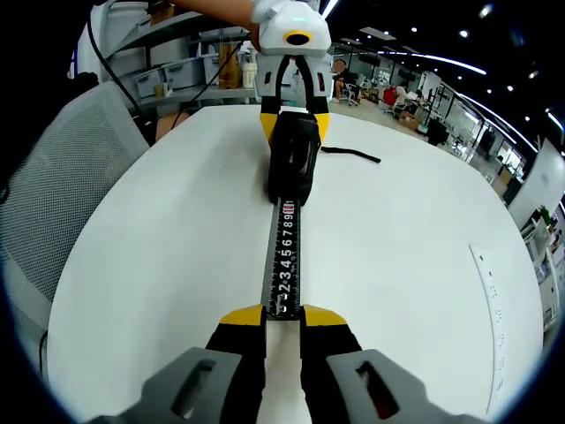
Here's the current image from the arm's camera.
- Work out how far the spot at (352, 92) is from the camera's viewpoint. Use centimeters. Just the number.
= 340.8
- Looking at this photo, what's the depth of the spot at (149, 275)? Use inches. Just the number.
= 5.0
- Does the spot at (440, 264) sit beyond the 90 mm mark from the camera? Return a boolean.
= true
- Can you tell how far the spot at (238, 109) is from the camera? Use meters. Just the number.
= 0.425
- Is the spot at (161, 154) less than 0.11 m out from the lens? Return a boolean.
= false
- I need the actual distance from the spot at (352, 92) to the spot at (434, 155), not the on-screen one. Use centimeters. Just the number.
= 421.6
